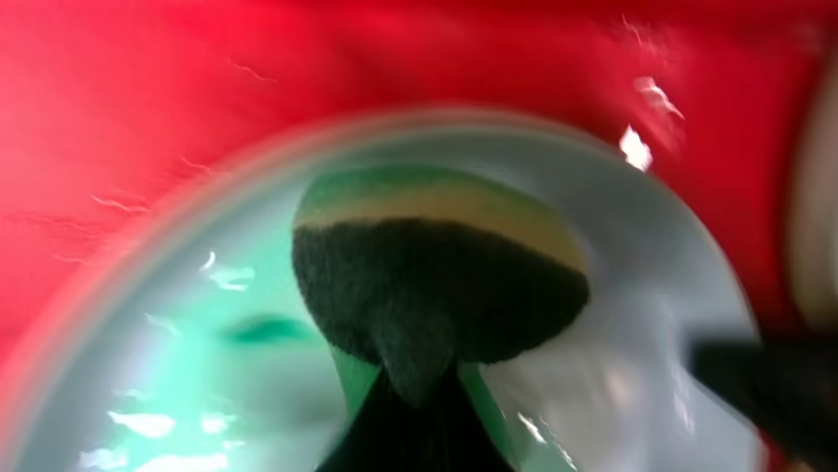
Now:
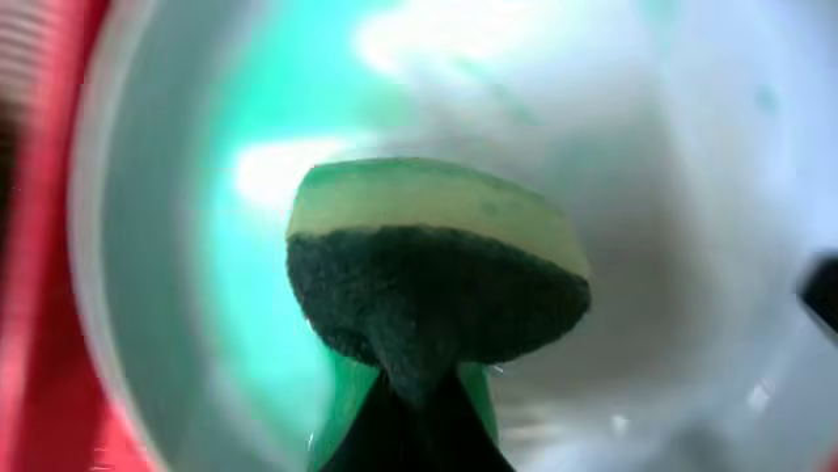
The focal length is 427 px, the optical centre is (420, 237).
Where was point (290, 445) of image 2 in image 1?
out of view
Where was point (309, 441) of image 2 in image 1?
out of view
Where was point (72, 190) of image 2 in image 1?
out of view
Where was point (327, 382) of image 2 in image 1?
out of view
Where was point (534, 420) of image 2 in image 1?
out of view
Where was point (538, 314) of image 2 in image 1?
moved
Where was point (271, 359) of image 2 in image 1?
out of view
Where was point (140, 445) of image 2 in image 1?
out of view
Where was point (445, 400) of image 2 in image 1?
on the gripper
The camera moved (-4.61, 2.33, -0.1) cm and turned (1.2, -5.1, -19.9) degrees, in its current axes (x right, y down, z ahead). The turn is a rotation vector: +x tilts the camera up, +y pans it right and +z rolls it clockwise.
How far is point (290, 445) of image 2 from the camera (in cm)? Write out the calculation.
Same point in image 1: out of view, so can't triangulate
Estimated depth: about 10.4 cm
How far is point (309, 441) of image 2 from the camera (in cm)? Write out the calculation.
Same point in image 1: out of view, so can't triangulate
Estimated depth: about 10.4 cm
